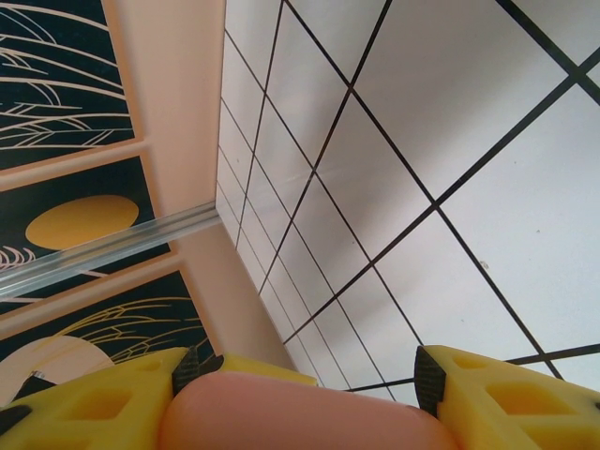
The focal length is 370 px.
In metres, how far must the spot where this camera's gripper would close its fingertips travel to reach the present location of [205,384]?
0.030

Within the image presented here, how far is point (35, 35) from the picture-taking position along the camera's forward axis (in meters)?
0.355

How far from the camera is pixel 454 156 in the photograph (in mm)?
200

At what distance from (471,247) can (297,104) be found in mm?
192

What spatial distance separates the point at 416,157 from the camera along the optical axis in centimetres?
22.5

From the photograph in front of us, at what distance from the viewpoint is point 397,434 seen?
0.065m

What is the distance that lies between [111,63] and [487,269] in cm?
43.8

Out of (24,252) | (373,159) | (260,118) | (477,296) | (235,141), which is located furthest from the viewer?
(24,252)

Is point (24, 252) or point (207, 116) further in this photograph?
point (24, 252)

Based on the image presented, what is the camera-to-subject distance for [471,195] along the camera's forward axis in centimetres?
20.0

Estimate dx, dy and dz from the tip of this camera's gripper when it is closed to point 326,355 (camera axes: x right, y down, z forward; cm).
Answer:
(3.4, 13.4, 39.8)

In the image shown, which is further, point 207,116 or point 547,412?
point 207,116

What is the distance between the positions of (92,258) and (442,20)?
29.00 inches

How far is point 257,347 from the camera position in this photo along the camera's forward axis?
0.725 m

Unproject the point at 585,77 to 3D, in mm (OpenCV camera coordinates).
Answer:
(106, -56, 137)

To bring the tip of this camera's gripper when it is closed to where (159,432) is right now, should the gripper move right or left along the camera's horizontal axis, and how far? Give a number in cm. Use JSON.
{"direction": "left", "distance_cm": 2.8}

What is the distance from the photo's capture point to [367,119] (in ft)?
0.826

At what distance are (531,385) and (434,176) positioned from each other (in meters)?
0.166

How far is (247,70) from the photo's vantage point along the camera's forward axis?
1.279 feet

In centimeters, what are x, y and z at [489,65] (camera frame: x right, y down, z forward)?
(8.6, -7.4, 16.6)

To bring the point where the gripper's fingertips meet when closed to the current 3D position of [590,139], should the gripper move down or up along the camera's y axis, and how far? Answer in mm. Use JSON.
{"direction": "up", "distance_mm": 69}

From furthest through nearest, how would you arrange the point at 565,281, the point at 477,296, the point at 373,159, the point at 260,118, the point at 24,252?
the point at 24,252, the point at 260,118, the point at 373,159, the point at 477,296, the point at 565,281

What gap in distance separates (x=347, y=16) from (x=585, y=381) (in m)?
0.242

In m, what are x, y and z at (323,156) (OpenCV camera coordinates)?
(0.021, -0.062, 0.317)

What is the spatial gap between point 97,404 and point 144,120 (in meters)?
0.516

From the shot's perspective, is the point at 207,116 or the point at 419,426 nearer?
the point at 419,426

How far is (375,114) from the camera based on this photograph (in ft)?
0.797
